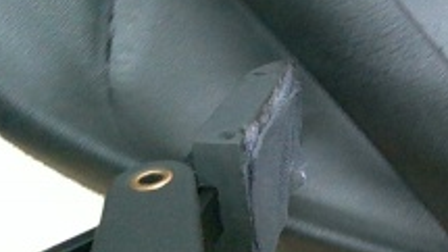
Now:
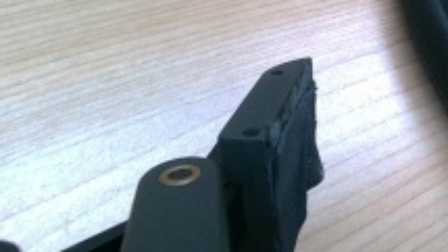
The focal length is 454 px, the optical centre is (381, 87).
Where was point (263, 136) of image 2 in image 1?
on the gripper
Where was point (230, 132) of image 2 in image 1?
on the gripper
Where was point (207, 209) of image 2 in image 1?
on the gripper
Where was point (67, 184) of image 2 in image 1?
out of view
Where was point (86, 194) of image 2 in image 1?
out of view
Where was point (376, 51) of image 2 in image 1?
out of view
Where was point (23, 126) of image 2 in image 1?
out of view
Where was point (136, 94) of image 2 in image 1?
out of view
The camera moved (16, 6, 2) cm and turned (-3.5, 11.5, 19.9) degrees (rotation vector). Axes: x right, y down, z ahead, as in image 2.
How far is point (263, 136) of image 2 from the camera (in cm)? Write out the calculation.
In image 1: it moves with the camera, so can't triangulate
Depth by eye ~ 7.2 cm
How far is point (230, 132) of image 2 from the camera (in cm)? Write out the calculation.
In image 1: it moves with the camera, so can't triangulate
Depth by eye ~ 7.3 cm
